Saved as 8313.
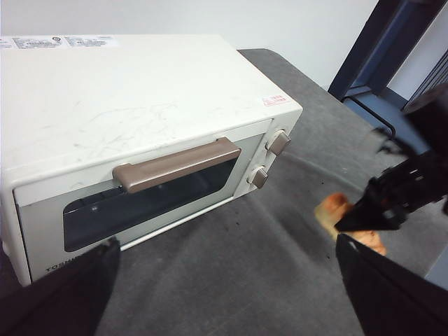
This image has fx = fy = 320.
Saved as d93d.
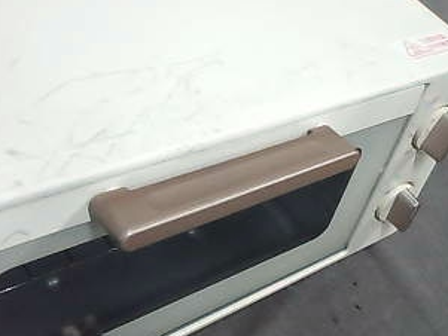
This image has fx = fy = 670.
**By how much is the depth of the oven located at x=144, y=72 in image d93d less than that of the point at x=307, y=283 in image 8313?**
6.0 inches

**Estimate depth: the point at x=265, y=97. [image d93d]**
13.5 inches

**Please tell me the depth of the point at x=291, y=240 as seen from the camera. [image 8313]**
21.3 inches

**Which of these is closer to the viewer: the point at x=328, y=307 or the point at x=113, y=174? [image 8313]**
the point at x=113, y=174

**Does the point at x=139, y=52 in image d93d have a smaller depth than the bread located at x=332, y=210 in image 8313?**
yes

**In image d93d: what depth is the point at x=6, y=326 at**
12.9 inches

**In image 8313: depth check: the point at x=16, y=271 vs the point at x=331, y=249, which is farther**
the point at x=331, y=249

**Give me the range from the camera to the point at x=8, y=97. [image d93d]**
12.0 inches

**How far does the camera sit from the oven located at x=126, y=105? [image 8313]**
12.6 inches

